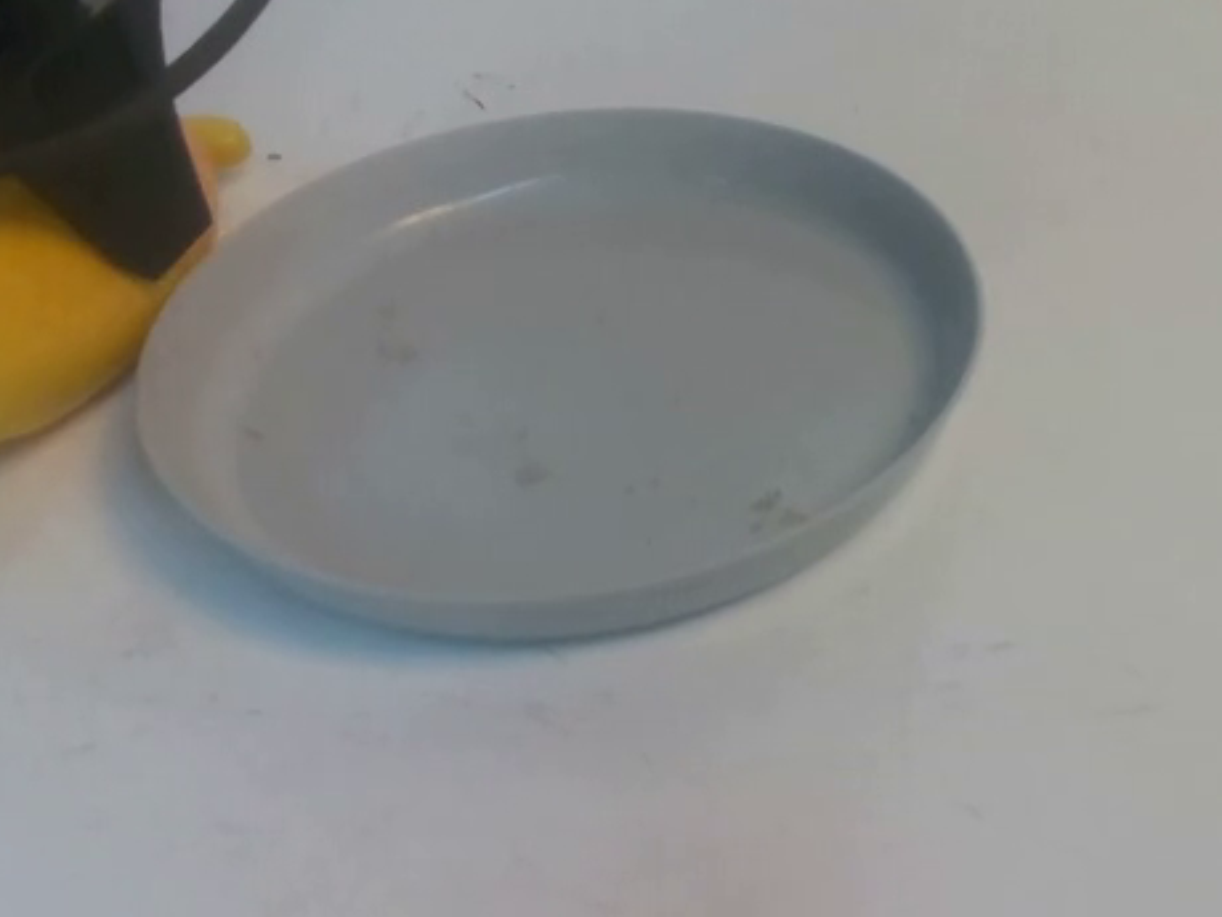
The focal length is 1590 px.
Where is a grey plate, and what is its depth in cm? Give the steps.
Position in the image: (567, 376)
Edges: (145, 456), (980, 297)
Size in pixels = sqrt((980 - 145)^2 + (456 - 297)^2) = 850 px
True size: about 18.1 cm
Distance from the camera = focal length * true size / size in pixels = 1590 * 18.1 / 850 = 33.9 cm
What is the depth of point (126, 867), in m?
0.270
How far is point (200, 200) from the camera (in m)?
0.373
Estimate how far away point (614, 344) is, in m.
0.371
